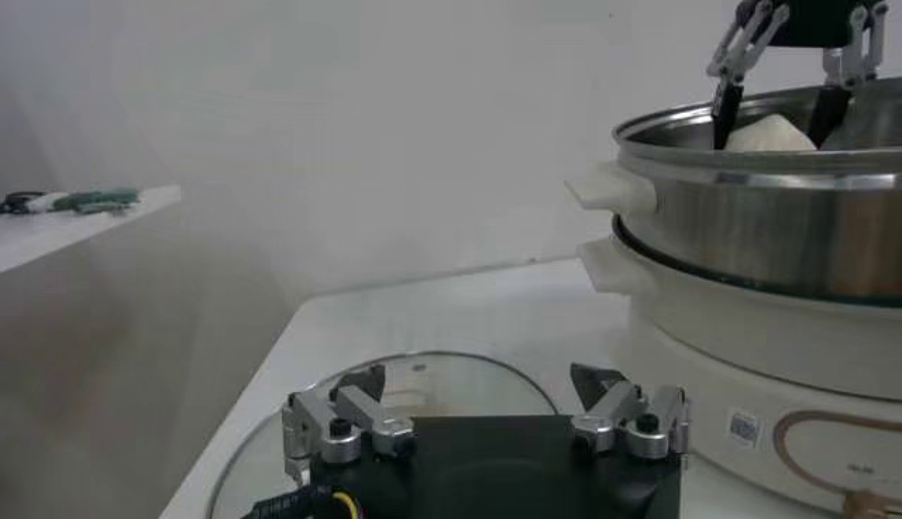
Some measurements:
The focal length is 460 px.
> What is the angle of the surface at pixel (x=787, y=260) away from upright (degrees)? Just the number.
1
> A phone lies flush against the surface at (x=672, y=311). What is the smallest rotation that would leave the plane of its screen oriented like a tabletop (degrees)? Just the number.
79
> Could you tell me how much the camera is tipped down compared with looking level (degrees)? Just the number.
21
